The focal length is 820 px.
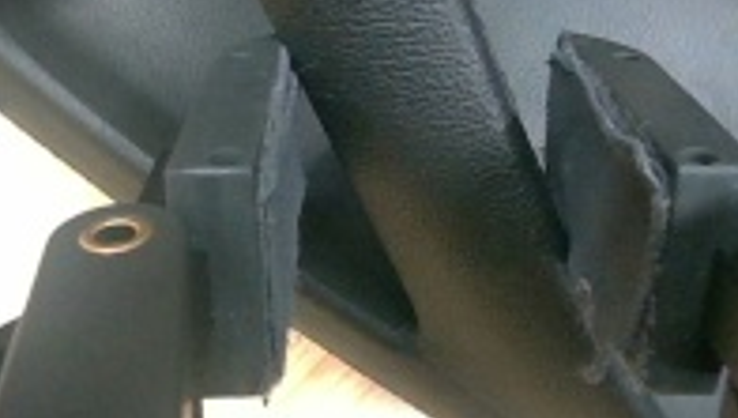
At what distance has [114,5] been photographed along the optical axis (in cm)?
13.6

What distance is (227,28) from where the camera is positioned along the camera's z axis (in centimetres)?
14.1

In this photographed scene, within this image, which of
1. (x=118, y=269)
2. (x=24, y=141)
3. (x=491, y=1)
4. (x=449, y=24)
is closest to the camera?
(x=118, y=269)

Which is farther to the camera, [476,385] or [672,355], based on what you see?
[476,385]

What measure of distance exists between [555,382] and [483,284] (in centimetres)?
1.7

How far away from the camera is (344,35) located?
92mm

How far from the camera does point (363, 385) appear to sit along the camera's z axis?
0.493ft

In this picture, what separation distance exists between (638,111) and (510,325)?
0.033 m

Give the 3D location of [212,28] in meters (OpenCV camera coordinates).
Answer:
(-0.027, -0.032, 0.140)

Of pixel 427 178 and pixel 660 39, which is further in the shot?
pixel 660 39

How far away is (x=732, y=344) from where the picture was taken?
80mm

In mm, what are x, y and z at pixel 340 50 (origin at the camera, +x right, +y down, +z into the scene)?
(-3, -18, 93)

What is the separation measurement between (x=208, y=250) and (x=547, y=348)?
0.048 meters

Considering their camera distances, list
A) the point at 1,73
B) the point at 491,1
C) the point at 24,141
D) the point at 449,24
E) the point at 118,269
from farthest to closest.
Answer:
the point at 491,1 → the point at 24,141 → the point at 1,73 → the point at 449,24 → the point at 118,269

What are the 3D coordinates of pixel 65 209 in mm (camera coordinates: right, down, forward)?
(-53, 0, 143)

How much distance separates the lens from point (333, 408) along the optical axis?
5.88 inches

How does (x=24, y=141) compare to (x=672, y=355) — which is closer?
(x=672, y=355)

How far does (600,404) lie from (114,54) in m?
0.092

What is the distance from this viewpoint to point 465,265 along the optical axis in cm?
10.2

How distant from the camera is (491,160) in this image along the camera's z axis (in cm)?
9.7

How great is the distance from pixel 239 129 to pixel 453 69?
0.026m

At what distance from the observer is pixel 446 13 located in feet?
0.299
